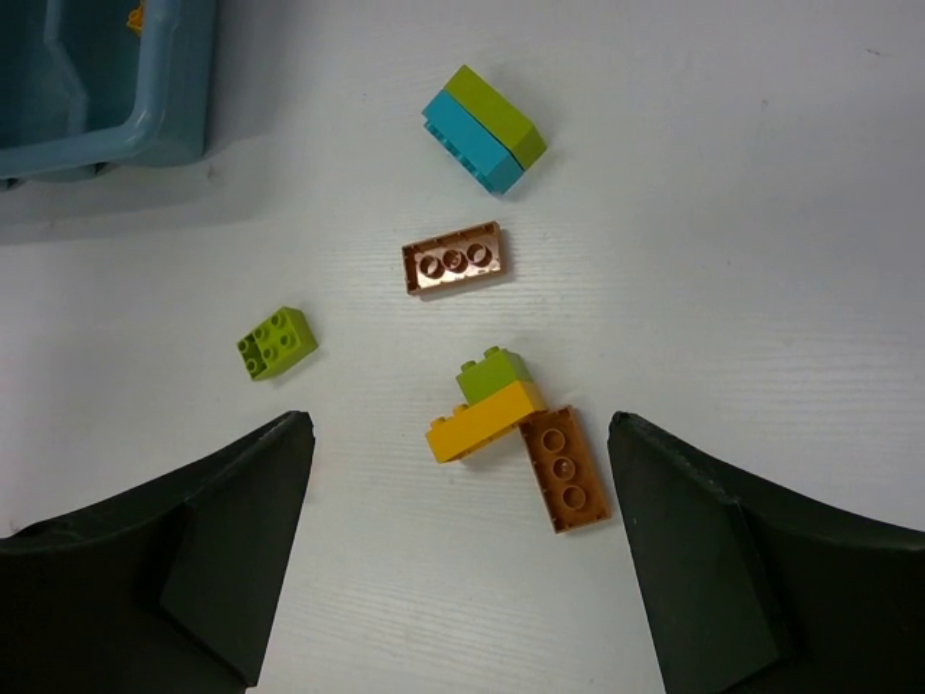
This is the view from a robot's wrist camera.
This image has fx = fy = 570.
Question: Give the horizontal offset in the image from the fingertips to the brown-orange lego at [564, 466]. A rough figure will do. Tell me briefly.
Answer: Roughly 0.06 meters right.

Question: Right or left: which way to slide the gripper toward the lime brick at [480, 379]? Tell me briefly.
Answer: Pretty sure it's right.

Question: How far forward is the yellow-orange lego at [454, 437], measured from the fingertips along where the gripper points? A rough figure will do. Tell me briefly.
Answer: I'd say 0.09 meters.

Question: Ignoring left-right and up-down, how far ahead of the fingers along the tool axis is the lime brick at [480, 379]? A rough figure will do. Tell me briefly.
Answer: 0.11 meters from the fingertips.

